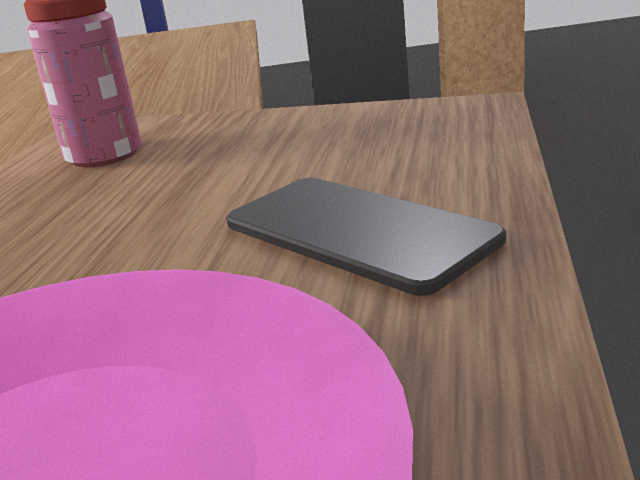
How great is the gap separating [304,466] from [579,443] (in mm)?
94

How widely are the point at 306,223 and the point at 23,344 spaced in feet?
0.543

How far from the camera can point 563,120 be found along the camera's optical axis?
3125 millimetres

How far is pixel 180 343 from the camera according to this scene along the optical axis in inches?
12.53

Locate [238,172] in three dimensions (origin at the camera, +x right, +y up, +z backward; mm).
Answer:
(-60, 50, -534)

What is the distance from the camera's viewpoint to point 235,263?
1.314 ft

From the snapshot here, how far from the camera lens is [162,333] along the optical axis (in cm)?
32.5

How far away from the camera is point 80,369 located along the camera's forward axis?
12.44 inches

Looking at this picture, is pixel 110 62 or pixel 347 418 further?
pixel 110 62

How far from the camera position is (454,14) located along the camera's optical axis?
9.931ft

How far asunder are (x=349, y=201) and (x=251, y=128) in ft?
0.725

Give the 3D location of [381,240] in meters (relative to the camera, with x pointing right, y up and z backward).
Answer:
(0.033, 0.000, -0.387)

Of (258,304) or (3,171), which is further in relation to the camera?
(3,171)

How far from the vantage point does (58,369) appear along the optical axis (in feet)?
1.039

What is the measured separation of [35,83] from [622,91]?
309.3cm

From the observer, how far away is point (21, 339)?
32.9 centimetres

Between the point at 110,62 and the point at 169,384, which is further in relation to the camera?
the point at 110,62
